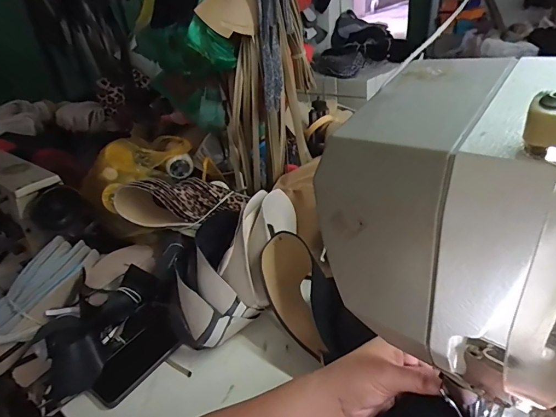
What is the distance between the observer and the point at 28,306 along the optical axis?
0.63 m

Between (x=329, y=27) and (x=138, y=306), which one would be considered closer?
(x=138, y=306)

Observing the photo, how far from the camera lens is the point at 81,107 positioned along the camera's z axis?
3.410 feet

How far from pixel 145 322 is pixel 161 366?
0.331 ft

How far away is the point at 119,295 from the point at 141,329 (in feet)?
0.23

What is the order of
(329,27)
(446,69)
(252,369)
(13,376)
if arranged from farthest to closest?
(329,27), (13,376), (252,369), (446,69)

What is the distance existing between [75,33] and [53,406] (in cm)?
102.4

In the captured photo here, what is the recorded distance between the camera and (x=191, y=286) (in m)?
0.58

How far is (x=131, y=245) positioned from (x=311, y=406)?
539 mm

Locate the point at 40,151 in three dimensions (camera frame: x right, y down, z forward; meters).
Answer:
(-0.599, -0.144, 0.934)

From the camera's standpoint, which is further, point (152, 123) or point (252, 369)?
point (152, 123)

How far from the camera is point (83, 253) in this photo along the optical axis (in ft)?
2.33

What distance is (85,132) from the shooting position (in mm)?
1006

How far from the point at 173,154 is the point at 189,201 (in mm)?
150

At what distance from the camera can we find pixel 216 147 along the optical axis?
0.86 m

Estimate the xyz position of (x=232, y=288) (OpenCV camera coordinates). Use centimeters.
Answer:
(-7.0, 12.3, 58.0)

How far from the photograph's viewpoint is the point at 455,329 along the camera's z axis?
0.637ft

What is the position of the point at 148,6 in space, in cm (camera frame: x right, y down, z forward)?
(-24.8, -38.4, 71.4)

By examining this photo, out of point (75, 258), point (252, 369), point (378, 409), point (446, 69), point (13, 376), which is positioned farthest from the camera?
point (75, 258)

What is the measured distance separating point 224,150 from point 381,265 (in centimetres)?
71.1

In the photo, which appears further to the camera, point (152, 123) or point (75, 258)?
point (152, 123)

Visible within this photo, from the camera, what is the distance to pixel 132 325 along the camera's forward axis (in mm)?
628

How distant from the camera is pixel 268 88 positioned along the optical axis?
668mm
